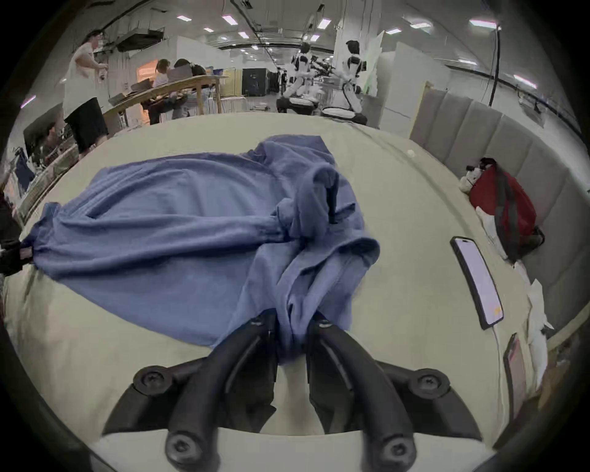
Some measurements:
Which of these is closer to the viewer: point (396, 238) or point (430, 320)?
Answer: Point (430, 320).
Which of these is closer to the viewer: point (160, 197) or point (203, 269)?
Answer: Point (203, 269).
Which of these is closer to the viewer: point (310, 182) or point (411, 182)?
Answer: Point (310, 182).
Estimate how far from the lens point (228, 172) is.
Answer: Approx. 0.223 meters.
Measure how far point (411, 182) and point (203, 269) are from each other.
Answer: Approx. 0.415 meters.
